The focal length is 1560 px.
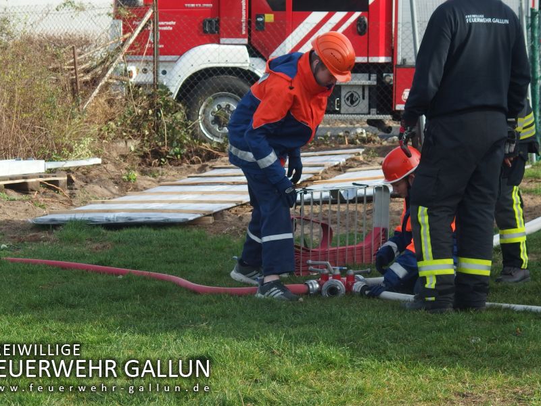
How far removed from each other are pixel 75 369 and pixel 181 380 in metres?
0.58

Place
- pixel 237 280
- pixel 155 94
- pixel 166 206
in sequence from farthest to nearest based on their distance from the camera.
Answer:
pixel 155 94 → pixel 166 206 → pixel 237 280

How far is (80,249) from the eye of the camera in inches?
525

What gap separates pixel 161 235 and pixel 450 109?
5717mm

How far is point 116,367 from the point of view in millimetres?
7215

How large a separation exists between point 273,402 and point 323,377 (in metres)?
0.59

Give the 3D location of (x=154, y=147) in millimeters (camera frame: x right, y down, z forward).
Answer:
(-1765, -839, 23688)

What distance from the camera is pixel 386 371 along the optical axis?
23.3 ft

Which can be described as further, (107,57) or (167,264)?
(107,57)

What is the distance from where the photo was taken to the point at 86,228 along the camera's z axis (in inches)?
580

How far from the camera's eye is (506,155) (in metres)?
10.1

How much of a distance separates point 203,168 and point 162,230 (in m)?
8.32

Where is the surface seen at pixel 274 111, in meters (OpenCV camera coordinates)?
(0.02, -0.57, 9.71)

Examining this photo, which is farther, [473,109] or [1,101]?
[1,101]

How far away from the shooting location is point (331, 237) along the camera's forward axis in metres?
12.0

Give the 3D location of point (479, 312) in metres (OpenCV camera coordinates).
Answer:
(1.20, 0.63, 8.92)

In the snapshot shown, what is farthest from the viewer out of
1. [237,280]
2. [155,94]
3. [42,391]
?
[155,94]

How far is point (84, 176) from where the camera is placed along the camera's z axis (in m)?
20.5

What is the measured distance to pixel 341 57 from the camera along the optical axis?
9570mm

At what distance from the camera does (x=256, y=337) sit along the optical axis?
798 centimetres

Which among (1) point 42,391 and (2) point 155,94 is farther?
(2) point 155,94

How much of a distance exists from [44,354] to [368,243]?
4.74 meters

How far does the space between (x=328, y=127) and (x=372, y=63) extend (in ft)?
27.7
